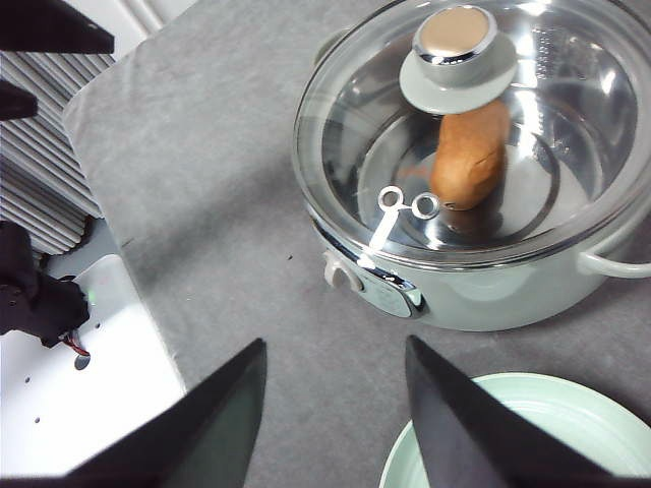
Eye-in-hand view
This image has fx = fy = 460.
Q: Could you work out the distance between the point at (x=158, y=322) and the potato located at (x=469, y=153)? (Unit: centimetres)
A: Around 34.7 centimetres.
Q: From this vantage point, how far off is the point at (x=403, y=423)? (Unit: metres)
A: Around 0.360 metres.
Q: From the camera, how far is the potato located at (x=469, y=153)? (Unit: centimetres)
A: Around 33.1 centimetres.
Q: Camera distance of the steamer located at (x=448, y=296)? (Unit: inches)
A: Around 11.5 inches.
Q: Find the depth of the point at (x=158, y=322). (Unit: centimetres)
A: Around 47.6 centimetres.
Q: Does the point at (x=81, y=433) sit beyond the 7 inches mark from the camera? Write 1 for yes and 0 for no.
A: 1
